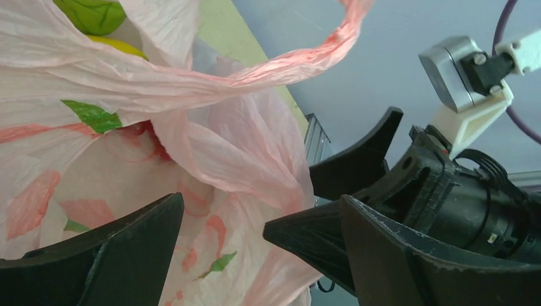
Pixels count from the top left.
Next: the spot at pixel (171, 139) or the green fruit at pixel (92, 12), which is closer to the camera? spot at pixel (171, 139)
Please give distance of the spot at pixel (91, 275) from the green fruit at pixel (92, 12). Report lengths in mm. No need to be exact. 269
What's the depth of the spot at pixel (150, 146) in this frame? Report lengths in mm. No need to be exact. 291
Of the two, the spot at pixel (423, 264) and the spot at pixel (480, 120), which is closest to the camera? spot at pixel (423, 264)
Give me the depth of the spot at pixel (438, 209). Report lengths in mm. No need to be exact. 150
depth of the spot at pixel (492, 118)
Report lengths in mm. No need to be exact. 151
